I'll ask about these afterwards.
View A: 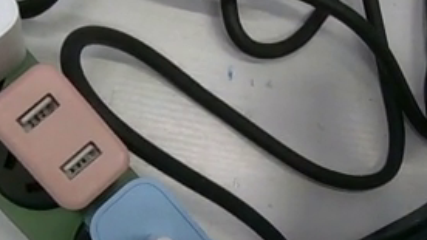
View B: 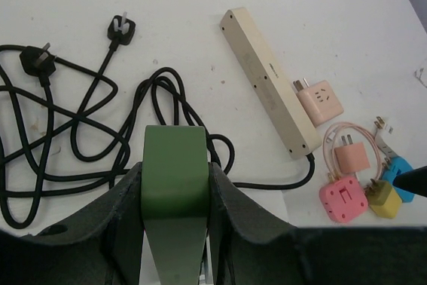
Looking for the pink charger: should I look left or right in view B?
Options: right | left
right
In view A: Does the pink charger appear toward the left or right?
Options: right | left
left
